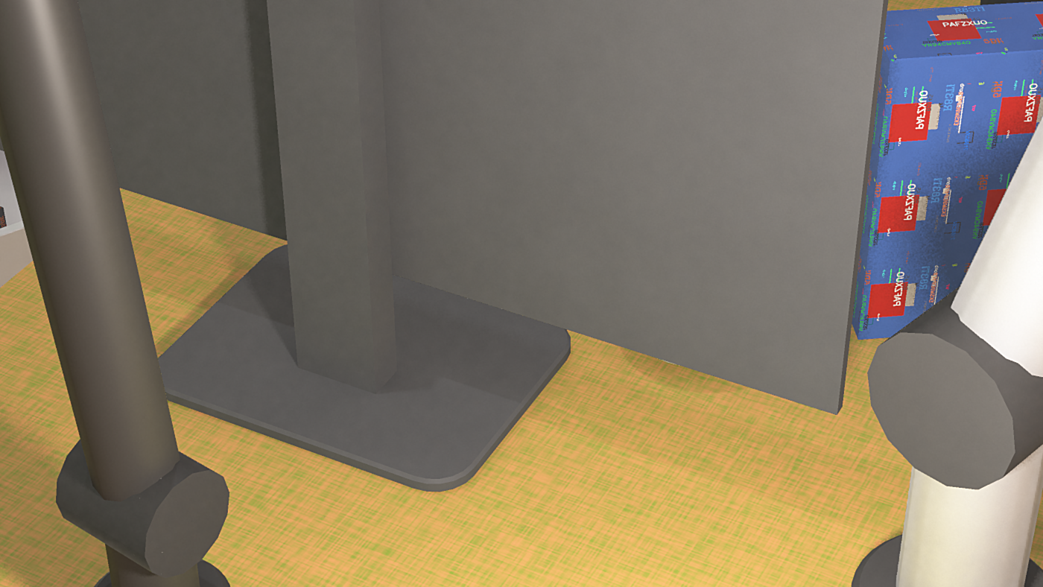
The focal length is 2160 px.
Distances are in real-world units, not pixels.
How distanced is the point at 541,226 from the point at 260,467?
8.75 inches

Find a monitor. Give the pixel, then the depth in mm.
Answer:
(498, 197), 1193 mm

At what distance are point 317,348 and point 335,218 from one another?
10.3 centimetres

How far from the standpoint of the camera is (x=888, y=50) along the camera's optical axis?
1.232 metres

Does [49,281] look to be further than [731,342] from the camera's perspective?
No

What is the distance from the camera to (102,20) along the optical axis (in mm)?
1264

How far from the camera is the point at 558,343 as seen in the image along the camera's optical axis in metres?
1.329

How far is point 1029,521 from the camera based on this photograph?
3.470ft

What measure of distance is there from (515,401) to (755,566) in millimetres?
186

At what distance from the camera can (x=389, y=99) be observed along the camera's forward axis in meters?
1.191

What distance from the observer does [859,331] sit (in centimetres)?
134.1

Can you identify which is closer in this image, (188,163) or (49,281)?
(49,281)

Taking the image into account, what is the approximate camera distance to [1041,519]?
3.990 feet

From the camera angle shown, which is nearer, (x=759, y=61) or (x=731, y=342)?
(x=759, y=61)

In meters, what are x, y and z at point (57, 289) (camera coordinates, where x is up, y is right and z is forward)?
(0.002, -0.206, 0.961)

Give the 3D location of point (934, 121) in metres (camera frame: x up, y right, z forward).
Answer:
(0.100, 0.240, 1.252)

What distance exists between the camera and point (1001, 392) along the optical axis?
96.9 cm

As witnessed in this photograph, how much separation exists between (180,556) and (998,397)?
15.89 inches
